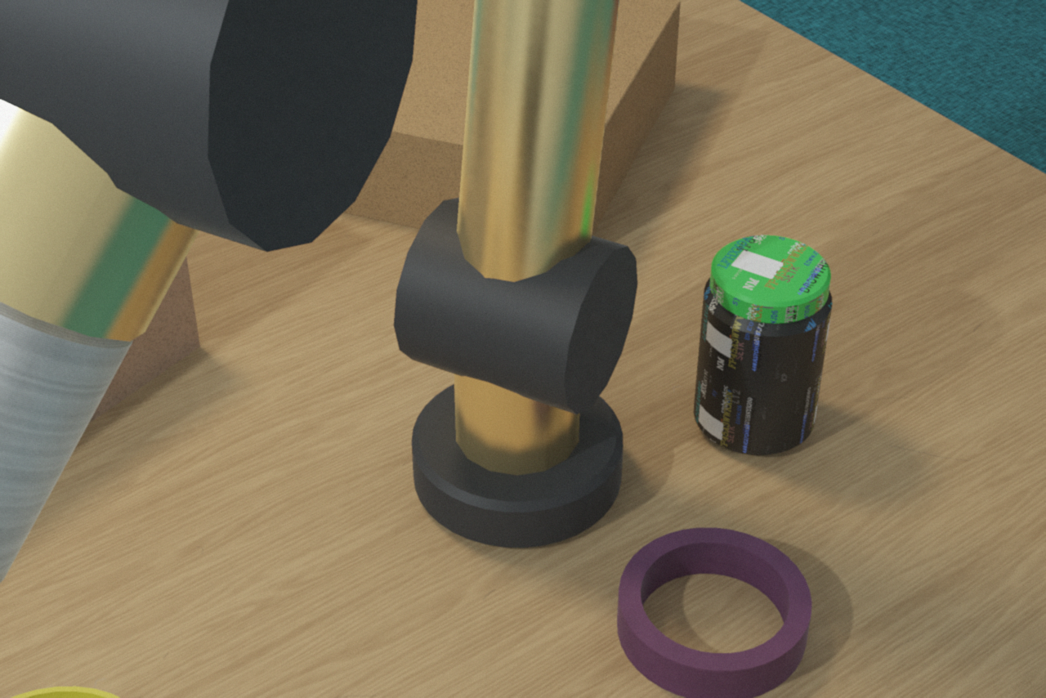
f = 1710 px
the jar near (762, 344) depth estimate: 92.8 centimetres
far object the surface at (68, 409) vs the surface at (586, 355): the surface at (586, 355)
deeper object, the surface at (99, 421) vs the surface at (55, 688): the surface at (99, 421)
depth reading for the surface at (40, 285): 38.7 centimetres
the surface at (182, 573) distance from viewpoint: 91.4 centimetres
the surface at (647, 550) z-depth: 89.5 centimetres
